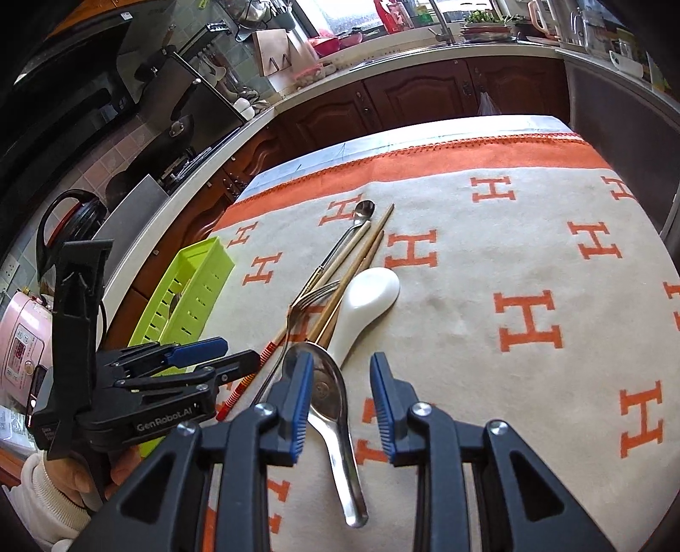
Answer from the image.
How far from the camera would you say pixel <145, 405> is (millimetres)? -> about 93 millimetres
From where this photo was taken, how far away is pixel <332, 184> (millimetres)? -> about 351 millimetres
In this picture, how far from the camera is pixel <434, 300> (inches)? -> about 7.1 inches
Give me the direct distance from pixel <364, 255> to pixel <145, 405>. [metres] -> about 0.205 metres
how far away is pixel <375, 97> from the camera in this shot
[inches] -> about 27.7 inches
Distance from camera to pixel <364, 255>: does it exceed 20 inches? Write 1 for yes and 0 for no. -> 0
